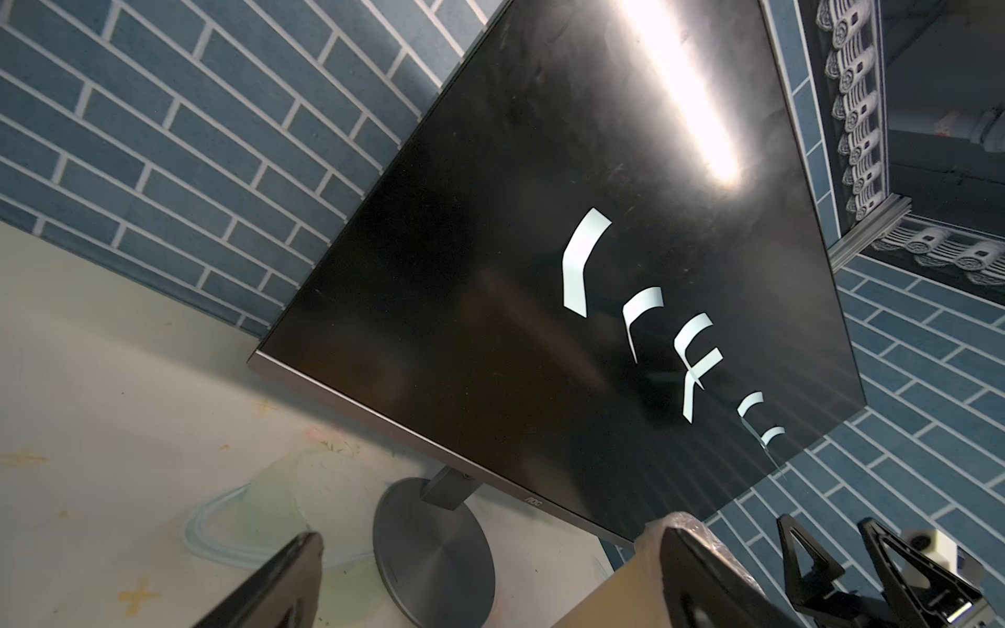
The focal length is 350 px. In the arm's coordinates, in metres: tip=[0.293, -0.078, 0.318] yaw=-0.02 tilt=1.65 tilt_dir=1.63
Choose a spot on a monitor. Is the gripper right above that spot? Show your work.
Monitor: pixel (489, 272)
Where the gripper would land: below the image
Error right in the image ≈ -0.023 m
Error up in the image ≈ 0.171 m
Image right, in the arm's axes = (cos(yaw), sin(yaw)) = (cos(-0.02), sin(-0.02)) = (1.000, -0.020)
Image up, in the arm's axes = (-sin(yaw), cos(yaw)) = (0.020, 1.000)
Move = error right × image right + error up × image up = -0.023 × (1.000, -0.020) + 0.171 × (0.020, 1.000) = (-0.020, 0.171) m
Goal = tip + move = (0.293, -0.078) + (-0.020, 0.171) = (0.273, 0.093) m
Length of the move = √((-0.020)² + 0.171²) = 0.172 m
Lined up (within 0.02 m)? 0.172 ≥ 0.02, so no
